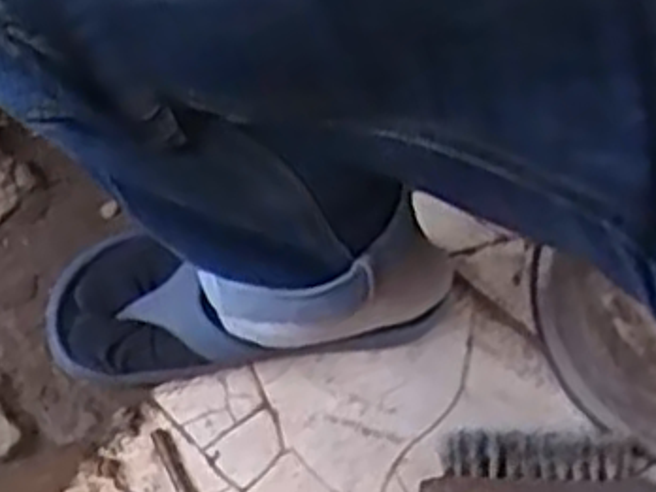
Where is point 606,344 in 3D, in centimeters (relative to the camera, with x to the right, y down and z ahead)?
(15.9, 5.8, 67.9)

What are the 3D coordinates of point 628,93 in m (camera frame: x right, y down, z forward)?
(0.114, -0.058, 0.459)

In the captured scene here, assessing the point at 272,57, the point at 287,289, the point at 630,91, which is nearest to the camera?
the point at 272,57

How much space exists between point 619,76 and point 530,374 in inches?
12.52

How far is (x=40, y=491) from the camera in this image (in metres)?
0.689

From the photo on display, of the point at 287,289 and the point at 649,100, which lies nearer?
the point at 649,100

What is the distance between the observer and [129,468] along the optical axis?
699 millimetres

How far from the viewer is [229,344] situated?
27.04 inches

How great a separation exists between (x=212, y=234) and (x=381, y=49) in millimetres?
136

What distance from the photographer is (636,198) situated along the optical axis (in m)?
0.484

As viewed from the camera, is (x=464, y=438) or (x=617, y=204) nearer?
(x=617, y=204)

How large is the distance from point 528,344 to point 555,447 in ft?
0.256

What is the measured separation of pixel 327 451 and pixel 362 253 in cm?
19.0

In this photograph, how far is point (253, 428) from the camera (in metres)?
0.714

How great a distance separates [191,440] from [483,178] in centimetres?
32.4

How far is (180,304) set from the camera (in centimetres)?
67.5

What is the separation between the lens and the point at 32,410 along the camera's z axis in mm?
694

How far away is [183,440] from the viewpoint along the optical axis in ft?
2.325

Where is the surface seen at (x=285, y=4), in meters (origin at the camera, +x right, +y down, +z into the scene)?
(-0.014, -0.074, 0.353)

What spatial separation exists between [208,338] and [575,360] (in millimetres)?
230

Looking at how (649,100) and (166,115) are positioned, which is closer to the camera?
(166,115)

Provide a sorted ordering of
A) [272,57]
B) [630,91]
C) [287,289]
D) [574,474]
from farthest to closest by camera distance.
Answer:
[574,474] > [287,289] > [630,91] > [272,57]

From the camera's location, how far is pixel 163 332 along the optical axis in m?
0.678
